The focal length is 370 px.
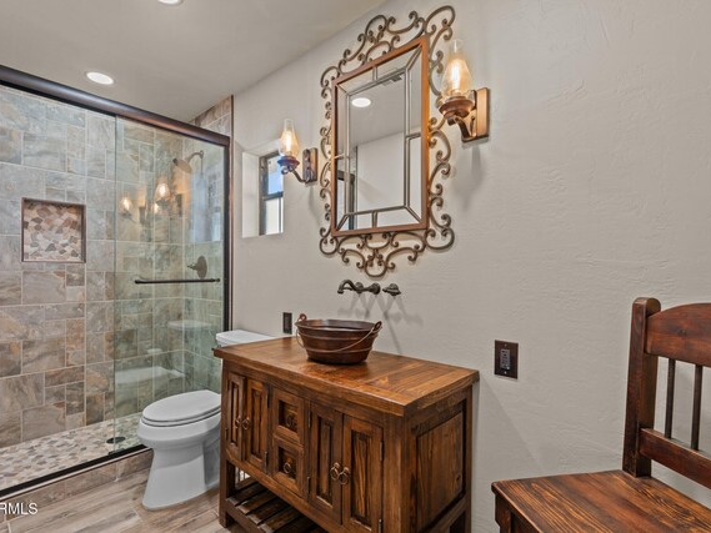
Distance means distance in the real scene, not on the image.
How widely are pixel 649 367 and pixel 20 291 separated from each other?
3317 mm

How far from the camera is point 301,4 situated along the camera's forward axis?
173 cm

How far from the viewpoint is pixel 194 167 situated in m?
2.49

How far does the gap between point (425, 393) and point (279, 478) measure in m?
0.72

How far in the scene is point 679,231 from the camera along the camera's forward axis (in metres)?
1.04

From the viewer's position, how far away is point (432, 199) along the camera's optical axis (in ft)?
5.03

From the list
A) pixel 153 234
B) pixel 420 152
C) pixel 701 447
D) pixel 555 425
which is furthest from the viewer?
pixel 153 234

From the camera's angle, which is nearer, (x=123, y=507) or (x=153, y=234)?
(x=123, y=507)

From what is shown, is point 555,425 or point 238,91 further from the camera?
point 238,91

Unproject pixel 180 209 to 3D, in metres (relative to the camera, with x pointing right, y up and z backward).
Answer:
(-1.18, 0.39, -2.44)

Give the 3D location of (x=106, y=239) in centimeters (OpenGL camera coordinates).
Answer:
(-190, 21, -275)

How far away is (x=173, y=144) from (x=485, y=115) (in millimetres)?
1956

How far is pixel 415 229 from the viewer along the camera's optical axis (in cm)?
157

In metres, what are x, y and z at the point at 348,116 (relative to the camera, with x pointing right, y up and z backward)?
(-0.04, 0.76, -1.85)

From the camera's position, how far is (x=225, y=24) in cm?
186

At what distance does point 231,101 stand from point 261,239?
43.5 inches

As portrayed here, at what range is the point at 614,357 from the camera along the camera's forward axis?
1.12m

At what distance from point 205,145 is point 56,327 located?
1.66 m

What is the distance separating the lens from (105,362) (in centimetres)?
276

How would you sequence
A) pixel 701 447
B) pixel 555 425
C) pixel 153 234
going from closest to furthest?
pixel 701 447, pixel 555 425, pixel 153 234

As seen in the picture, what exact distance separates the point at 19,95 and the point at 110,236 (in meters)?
1.05

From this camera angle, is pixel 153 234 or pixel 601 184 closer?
pixel 601 184

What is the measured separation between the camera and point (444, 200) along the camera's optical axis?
151 cm
